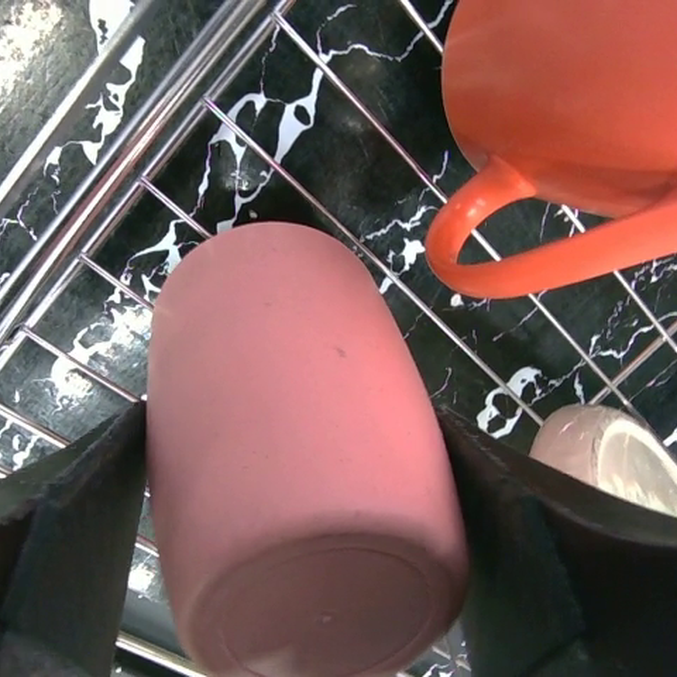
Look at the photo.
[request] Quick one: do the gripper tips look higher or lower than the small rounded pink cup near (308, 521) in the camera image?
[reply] higher
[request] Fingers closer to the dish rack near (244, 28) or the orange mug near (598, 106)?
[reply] orange mug
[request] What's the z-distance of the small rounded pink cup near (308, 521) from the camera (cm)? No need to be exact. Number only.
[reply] 9
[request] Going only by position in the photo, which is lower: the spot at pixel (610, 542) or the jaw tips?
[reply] the spot at pixel (610, 542)
